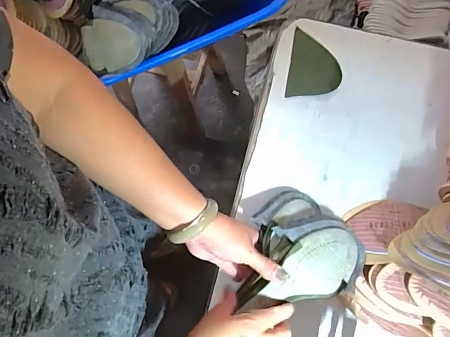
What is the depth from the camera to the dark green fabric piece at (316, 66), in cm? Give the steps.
Opposite edges: (297, 26), (297, 96)
True size across the view ≈ 11.3 cm
Apparent size = 96 − 26 = 70 px
Focal length ≈ 360 px
Depth = focal length × true size / apparent size = 360 × 11.3 / 70 = 58.1 cm
